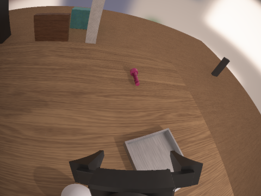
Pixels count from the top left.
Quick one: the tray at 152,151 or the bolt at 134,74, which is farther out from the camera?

The bolt lies farther out.

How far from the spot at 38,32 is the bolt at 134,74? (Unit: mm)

Close to 1906 millimetres.

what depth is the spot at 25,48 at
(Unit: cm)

Looks like 42.0 centimetres.

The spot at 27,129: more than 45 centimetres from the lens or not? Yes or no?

No.

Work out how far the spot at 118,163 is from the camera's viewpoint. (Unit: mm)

Close to 274 millimetres.

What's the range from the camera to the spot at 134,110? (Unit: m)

The spot at 134,110 sits about 0.390 metres away.

